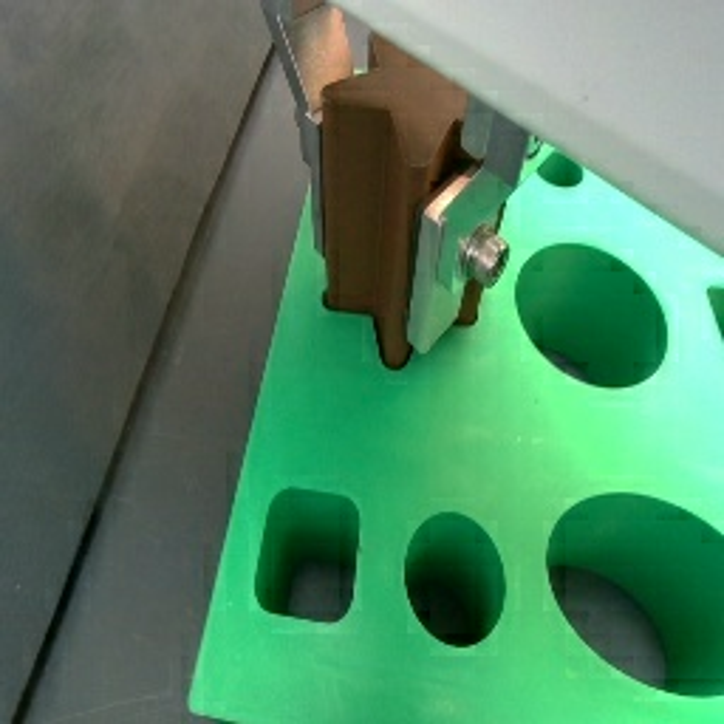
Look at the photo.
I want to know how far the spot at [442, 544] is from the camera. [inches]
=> Close to 5.5 in.
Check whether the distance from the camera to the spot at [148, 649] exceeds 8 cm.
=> yep
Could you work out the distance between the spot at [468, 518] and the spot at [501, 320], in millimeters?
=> That's roughly 58 mm.
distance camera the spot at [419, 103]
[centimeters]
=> About 11.8 cm.
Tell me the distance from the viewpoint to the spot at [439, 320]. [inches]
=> Estimated at 5.2 in.
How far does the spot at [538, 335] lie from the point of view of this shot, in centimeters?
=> It's about 20.6 cm away.
